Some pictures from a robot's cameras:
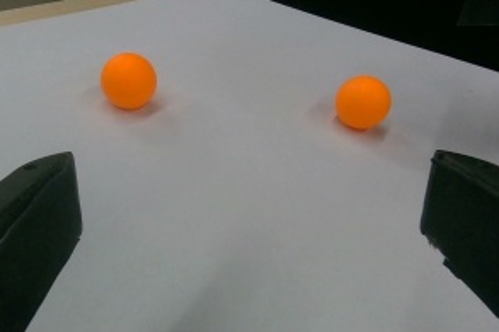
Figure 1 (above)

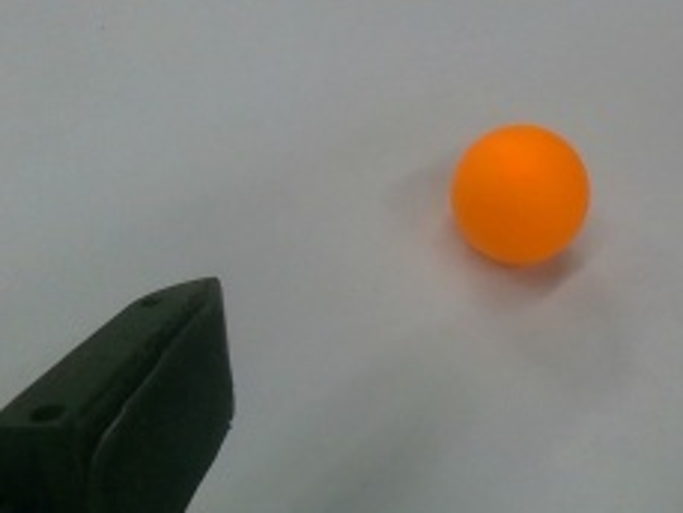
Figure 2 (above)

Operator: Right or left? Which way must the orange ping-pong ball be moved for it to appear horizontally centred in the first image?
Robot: right
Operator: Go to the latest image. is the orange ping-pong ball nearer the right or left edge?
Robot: right
